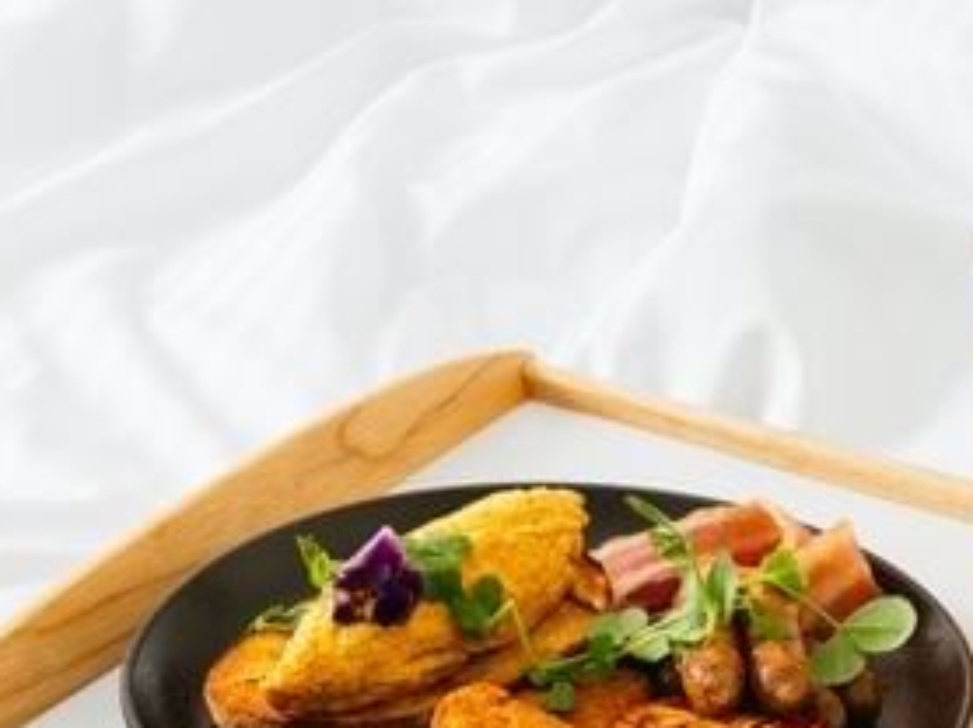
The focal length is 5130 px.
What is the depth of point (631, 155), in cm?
198.3
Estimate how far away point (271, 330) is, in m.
1.862
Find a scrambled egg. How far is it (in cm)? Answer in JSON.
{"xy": [432, 635], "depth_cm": 149.7}
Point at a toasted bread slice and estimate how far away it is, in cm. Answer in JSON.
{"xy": [372, 719], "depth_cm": 148.9}
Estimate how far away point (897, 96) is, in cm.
195.3
